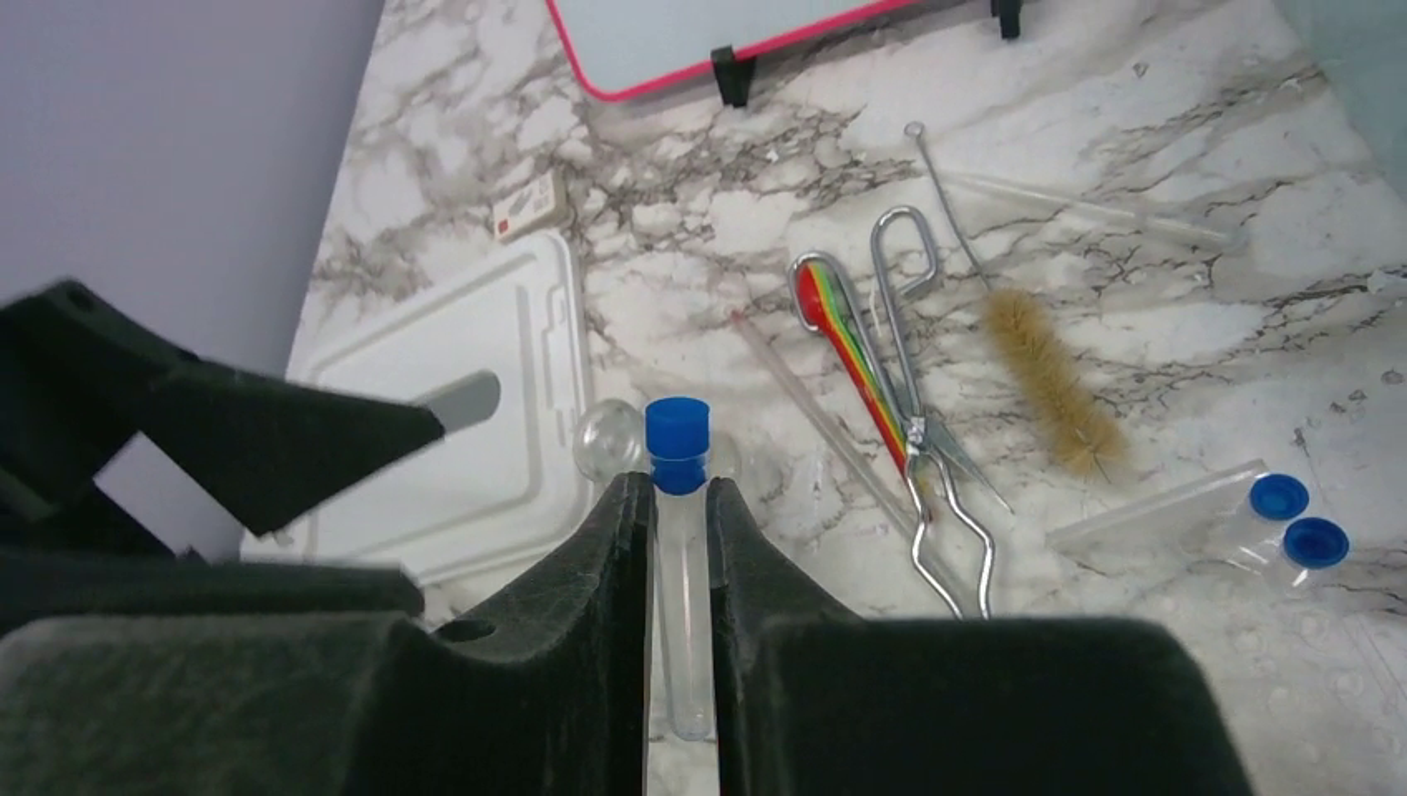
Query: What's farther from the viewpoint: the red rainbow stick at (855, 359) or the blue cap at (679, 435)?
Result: the red rainbow stick
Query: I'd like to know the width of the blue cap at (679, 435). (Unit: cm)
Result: 1.2 cm
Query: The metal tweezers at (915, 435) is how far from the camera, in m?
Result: 0.330 m
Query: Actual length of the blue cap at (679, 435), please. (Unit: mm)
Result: 20 mm
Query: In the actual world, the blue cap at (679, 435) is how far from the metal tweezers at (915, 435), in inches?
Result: 8.5 in
